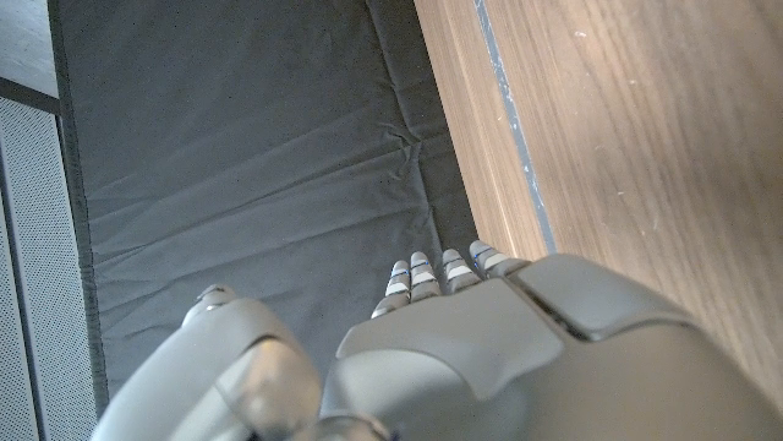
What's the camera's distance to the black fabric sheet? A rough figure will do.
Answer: 57 centimetres
